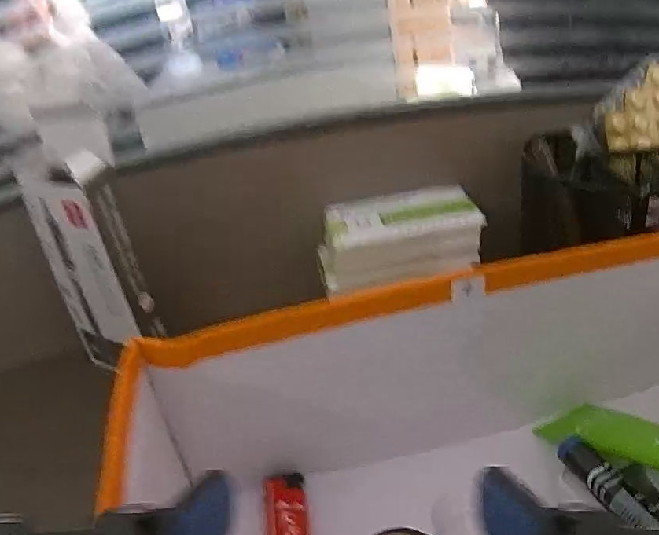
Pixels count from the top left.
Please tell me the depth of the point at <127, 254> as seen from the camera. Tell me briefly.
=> Depth: 0.326 meters.
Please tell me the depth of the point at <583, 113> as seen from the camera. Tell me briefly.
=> Depth: 0.378 meters.
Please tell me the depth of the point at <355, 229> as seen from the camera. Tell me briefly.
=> Depth: 0.368 meters.
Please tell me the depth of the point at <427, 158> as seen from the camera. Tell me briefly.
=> Depth: 0.385 meters.
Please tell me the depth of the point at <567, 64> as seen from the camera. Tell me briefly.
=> Depth: 0.370 meters.
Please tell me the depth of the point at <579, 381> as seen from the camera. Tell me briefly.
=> Depth: 0.273 meters.
